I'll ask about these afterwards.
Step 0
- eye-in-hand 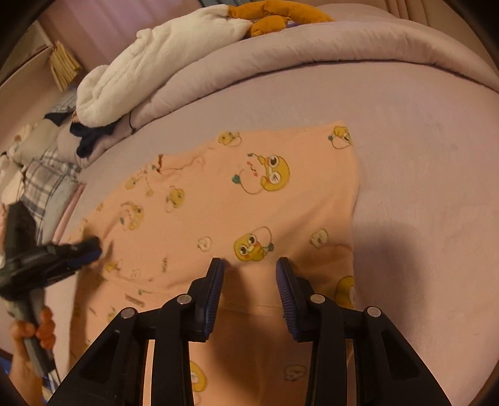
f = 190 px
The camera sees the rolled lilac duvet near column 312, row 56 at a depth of 0.231 metres.
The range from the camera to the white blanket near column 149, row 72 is 0.291 metres.
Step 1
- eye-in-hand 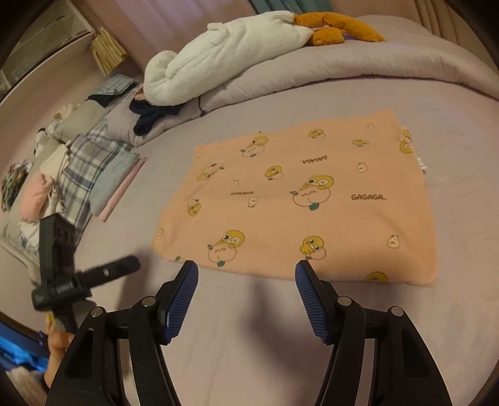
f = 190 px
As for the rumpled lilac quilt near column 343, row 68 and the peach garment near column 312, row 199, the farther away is the rumpled lilac quilt.
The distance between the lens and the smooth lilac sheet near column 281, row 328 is 0.144 metres.
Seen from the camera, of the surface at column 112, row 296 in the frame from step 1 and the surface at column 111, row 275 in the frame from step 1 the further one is the surface at column 112, row 296 in the frame from step 1.
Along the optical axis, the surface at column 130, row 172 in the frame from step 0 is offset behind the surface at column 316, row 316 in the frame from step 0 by 0.220 metres.
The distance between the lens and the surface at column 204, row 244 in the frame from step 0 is 0.138 metres.
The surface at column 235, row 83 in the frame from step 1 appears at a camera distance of 0.412 metres.
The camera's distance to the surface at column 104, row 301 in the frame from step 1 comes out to 0.273 metres.
